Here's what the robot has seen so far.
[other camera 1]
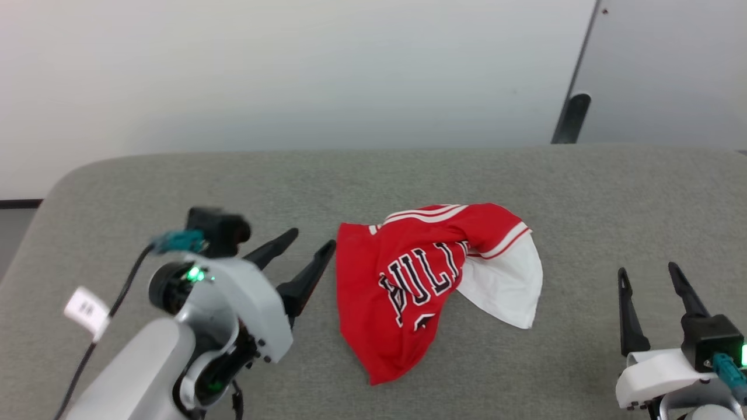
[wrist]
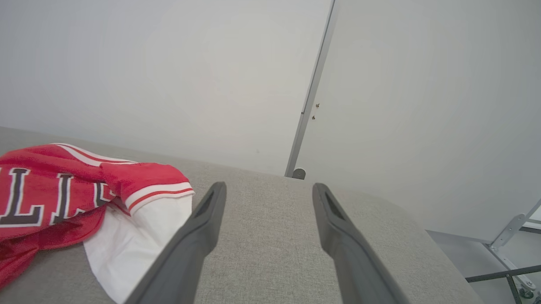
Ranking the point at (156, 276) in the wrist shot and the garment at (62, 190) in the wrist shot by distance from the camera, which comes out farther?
garment at (62, 190) in the wrist shot
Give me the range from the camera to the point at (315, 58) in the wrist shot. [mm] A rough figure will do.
540
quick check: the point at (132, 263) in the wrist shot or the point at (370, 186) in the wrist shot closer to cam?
point at (132, 263) in the wrist shot
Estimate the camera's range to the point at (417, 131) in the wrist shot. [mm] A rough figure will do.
666
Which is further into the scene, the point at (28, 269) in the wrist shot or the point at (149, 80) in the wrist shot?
point at (149, 80) in the wrist shot
